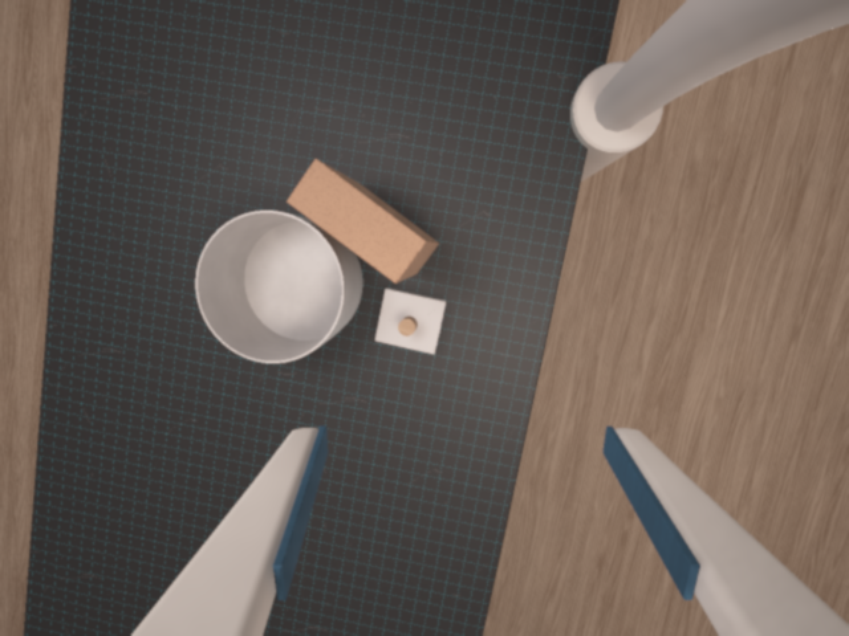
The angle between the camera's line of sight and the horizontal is 81 deg.
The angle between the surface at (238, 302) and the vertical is 3 deg.
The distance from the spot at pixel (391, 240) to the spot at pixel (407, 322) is 151mm.
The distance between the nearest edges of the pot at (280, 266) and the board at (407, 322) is 27mm.
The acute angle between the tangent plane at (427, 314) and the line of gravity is 90 deg.
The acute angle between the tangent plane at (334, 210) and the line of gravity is 90 deg.
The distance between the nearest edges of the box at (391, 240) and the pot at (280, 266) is 13mm.
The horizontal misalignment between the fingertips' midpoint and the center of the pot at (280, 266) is 197mm.
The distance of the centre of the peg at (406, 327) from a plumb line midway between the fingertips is 82mm.
